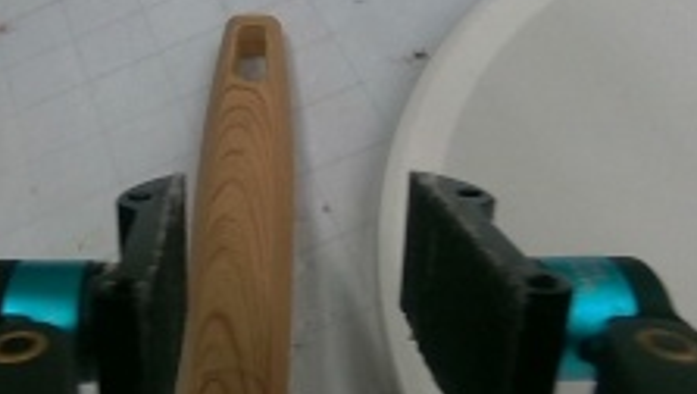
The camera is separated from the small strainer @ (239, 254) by 14.2 cm.
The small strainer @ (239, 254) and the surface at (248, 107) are 4.3 cm apart.
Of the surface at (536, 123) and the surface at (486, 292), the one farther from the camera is the surface at (536, 123).
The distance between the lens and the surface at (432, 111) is 17.1 cm.
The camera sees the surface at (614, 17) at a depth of 18.2 cm.
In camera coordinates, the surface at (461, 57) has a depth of 17.8 cm.
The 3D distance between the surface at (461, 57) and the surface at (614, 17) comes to 3.8 cm.
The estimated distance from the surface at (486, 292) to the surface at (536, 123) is 9.6 cm.
